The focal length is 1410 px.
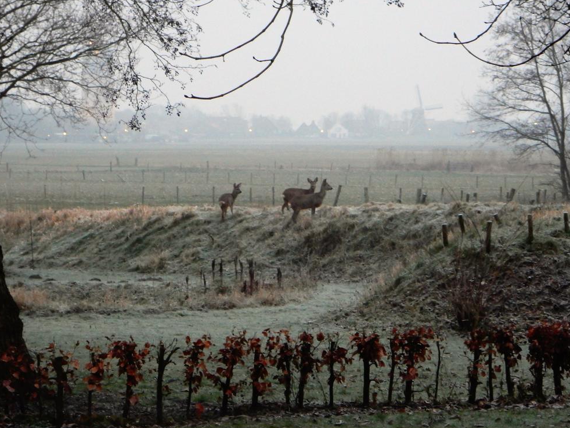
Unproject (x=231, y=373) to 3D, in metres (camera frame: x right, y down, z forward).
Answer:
(-0.64, 1.89, 16.75)

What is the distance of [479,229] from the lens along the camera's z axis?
124 ft

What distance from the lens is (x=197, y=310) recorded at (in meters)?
33.7

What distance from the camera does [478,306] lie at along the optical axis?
27.6m

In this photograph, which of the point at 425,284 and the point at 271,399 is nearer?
the point at 271,399

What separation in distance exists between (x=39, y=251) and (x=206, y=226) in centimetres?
812

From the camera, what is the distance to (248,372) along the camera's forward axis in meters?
18.8

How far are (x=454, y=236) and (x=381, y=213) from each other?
15.7 meters

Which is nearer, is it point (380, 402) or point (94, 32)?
point (380, 402)

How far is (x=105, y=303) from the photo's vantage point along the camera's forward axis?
3560 cm

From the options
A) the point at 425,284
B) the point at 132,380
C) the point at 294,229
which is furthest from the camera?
the point at 294,229

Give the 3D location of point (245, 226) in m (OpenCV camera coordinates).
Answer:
(-1.66, 0.53, 59.09)

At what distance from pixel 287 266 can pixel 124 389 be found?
1273 inches

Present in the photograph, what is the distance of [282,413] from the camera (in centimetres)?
1726

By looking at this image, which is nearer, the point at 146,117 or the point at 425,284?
the point at 146,117

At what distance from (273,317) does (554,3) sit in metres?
14.1

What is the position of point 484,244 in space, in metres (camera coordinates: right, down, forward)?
(4.65, 0.70, 32.88)

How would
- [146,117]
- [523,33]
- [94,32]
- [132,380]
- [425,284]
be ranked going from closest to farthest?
[132,380] < [146,117] < [425,284] < [94,32] < [523,33]

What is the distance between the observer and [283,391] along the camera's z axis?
63.3 feet

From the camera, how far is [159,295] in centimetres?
3997

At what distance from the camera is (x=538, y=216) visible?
124ft

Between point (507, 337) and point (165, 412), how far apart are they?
4536 millimetres

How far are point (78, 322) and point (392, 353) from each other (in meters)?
13.2
